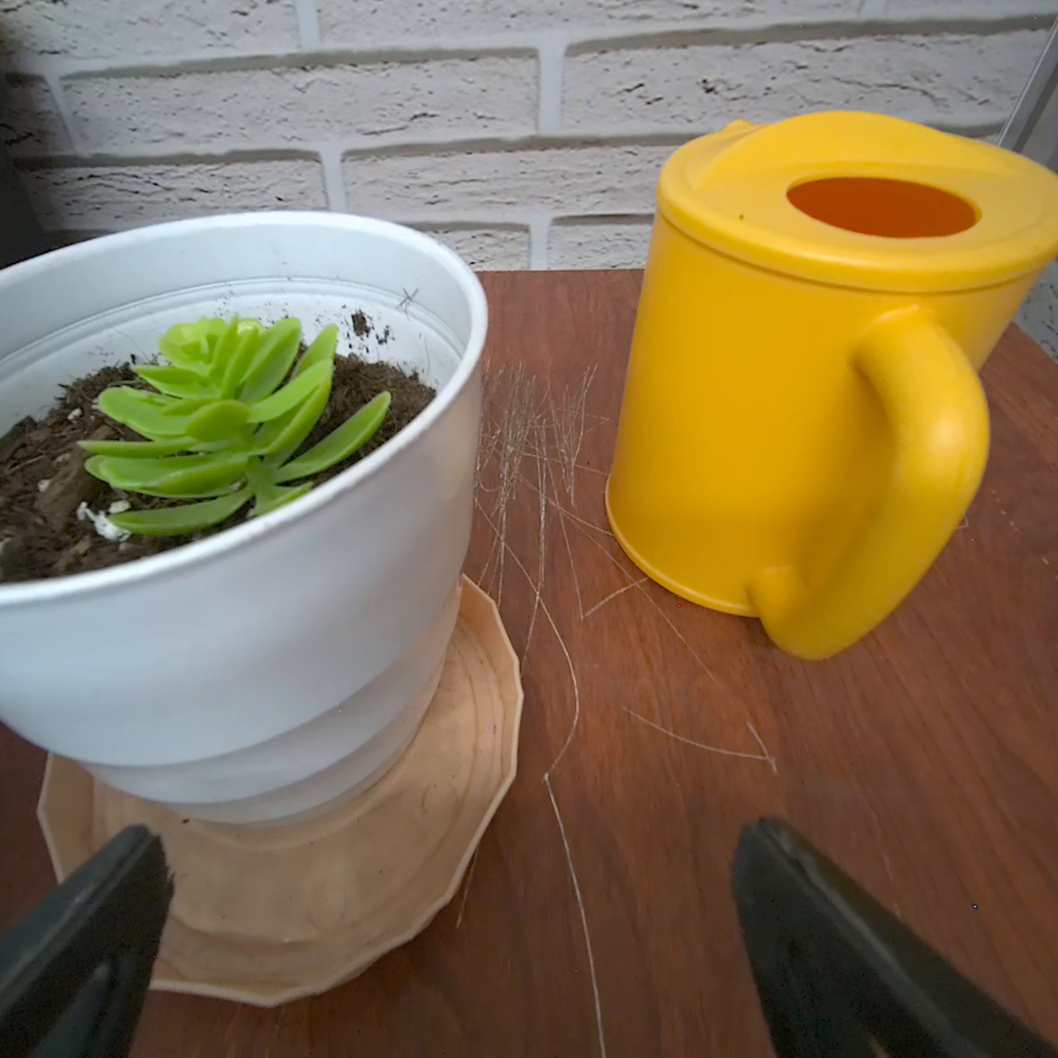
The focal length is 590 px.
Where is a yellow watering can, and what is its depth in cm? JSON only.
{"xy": [857, 240], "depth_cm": 13.2}
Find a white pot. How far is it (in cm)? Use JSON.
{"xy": [228, 670], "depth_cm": 8.8}
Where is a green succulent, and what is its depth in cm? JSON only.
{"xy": [228, 413], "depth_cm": 11.5}
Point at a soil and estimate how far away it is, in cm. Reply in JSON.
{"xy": [11, 534], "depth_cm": 11.7}
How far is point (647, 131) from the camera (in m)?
0.371
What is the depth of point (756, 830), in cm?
9.1
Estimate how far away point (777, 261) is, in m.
0.135
